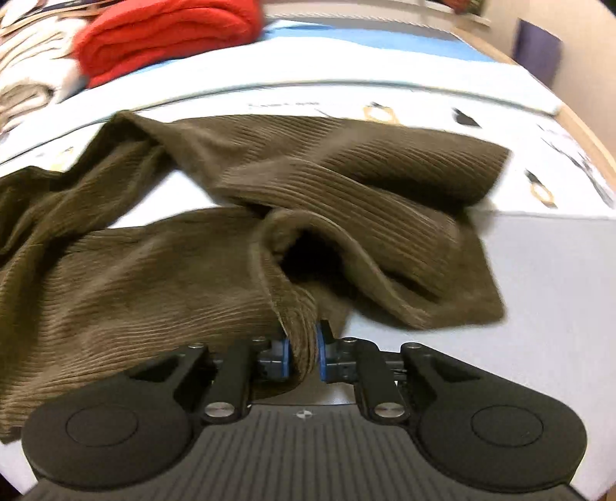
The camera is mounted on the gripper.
The range from the camera to the pants seen at <347, 200> is 206 millimetres.
As for the point at <525, 121> and the point at <246, 184>, the farther away is the point at <525, 121>.
The point at <115, 133> appears at a camera distance of 293 millimetres.
As far as I can tell, the bed sheet seen at <546, 269> is 220 millimetres from the camera.
The z-distance from the camera to the point at <463, 61> is 530 millimetres.
The point at <508, 296> appears at a camera distance of 210 millimetres.
